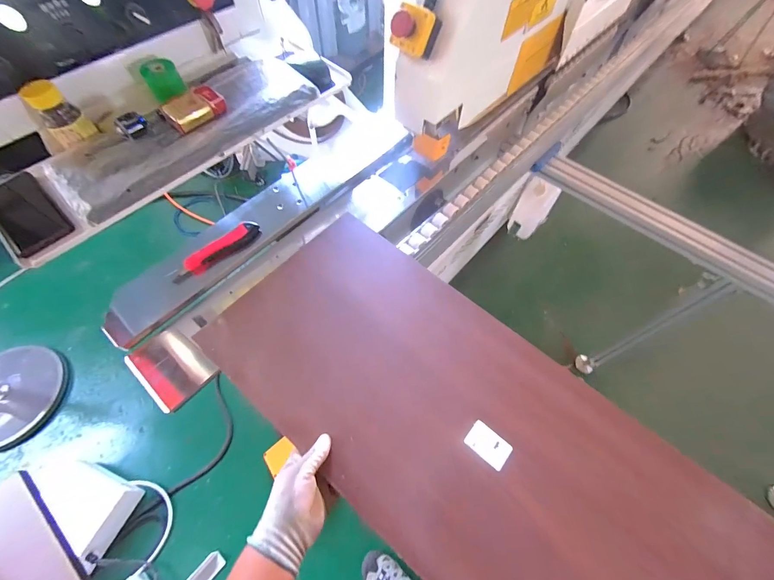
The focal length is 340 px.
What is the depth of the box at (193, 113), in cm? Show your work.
Edge pixels: (170, 123), (221, 95)
Real size parallel to the image plane ≈ 10.2 cm
Apparent size = √((221 - 170)² + (123 - 95)²) = 58 px
Depth = focal length · real size / apparent size = 340 · 10.2 / 58 = 59.8 cm
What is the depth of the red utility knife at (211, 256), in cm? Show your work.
Edge pixels: (173, 280), (259, 226)
Real size parallel to the image plane ≈ 19.4 cm
Apparent size = √((259 - 173)² + (280 - 226)²) = 102 px
Depth = focal length · real size / apparent size = 340 · 19.4 / 102 = 64.7 cm
